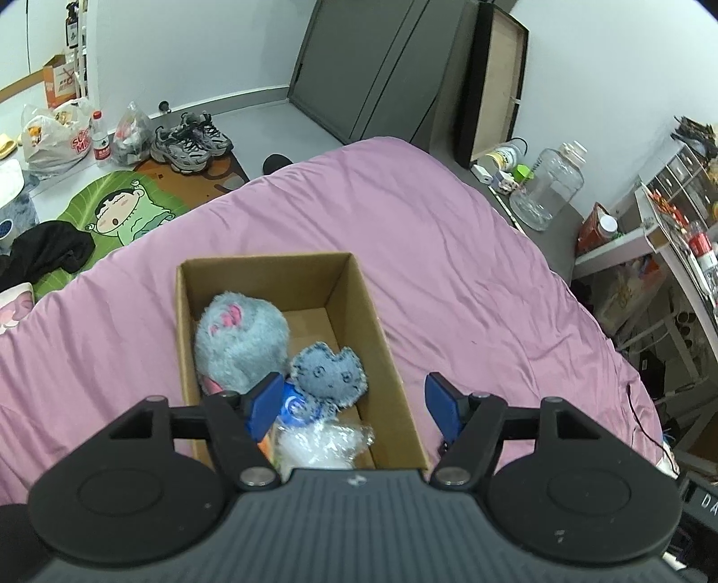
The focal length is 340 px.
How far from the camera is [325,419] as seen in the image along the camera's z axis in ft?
0.85

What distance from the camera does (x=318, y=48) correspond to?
116.2 cm

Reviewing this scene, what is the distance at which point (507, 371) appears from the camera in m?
0.40

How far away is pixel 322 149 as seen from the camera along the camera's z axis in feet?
4.22

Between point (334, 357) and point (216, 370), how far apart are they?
0.10m

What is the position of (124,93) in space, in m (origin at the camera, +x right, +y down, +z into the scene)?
(-0.816, -0.725, 0.794)

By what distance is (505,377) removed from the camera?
1.280ft

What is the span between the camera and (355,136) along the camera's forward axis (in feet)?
4.30

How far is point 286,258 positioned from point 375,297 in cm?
14.8

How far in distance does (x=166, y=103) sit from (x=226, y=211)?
40.47 inches

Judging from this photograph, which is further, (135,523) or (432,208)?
(432,208)

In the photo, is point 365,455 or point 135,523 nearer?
point 135,523

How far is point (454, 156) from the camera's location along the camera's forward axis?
2.352 feet

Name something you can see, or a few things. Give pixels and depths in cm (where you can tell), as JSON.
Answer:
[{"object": "open cardboard box", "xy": [269, 263], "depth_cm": 27.1}, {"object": "pink bedsheet", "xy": [449, 269], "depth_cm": 45.0}, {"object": "crinkled clear plastic bag", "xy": [323, 444]}, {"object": "glass jar", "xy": [548, 189]}, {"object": "cartoon mat", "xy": [121, 211], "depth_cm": 81.7}, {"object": "cluttered shelf", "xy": [651, 233]}]

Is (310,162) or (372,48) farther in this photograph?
(372,48)

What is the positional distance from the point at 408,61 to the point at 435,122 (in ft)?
1.92

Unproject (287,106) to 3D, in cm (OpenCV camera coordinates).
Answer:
(-32.7, -93.0, 139.5)

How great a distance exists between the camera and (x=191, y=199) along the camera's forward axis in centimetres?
92.7
